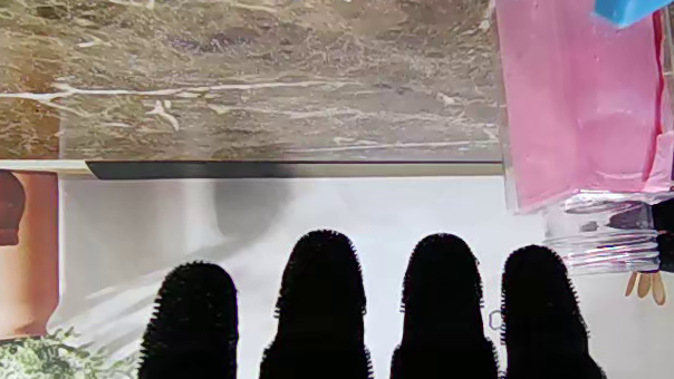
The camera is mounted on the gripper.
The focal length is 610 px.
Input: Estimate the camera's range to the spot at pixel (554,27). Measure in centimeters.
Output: Roughly 23.4 cm from the viewpoint.
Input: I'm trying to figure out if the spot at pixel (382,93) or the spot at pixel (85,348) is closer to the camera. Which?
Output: The spot at pixel (382,93), I think.
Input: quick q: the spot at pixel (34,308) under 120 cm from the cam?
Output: yes
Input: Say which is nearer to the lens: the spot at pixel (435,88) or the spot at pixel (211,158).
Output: The spot at pixel (435,88) is the nearer one.
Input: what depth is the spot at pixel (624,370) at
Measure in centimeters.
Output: 71.8 cm from the camera.
